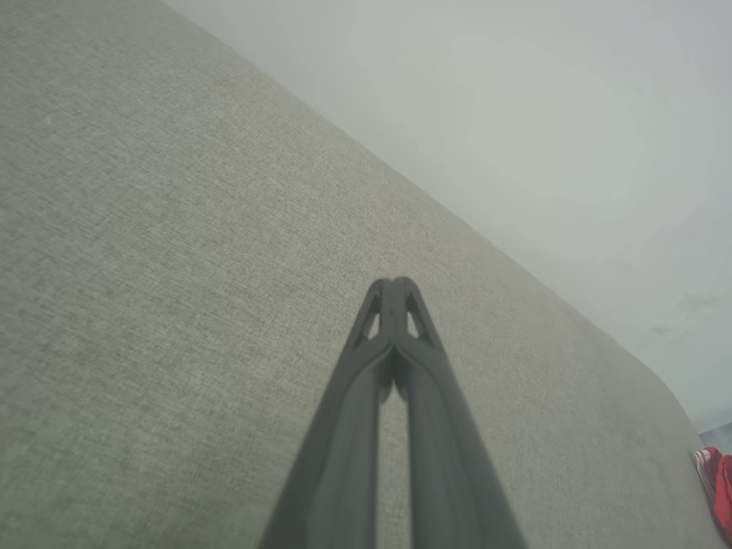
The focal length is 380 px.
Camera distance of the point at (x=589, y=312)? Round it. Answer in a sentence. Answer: From where the picture was taken, the point at (x=589, y=312) is about 0.75 m away.
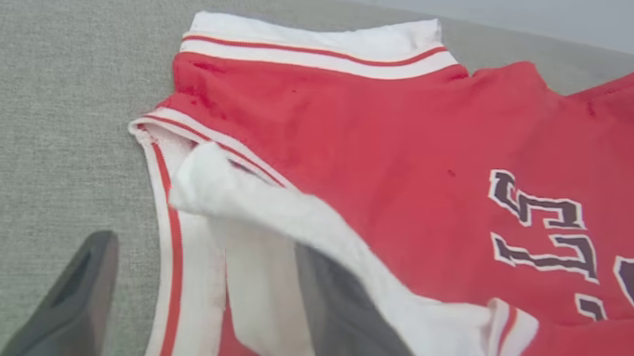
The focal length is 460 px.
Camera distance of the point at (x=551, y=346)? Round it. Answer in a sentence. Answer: From where the picture was taken, the point at (x=551, y=346) is about 0.19 m away.
